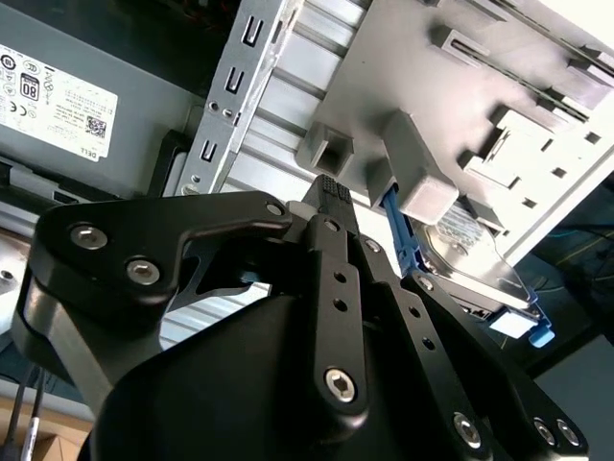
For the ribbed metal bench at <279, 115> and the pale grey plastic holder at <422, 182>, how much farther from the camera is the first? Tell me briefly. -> It's 0.128 meters farther away.
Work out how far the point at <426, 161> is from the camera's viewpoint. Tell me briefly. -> 0.242 meters, roughly.
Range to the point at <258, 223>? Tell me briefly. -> It's 0.104 meters away.
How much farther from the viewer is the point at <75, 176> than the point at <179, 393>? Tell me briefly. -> Just about 0.158 meters.
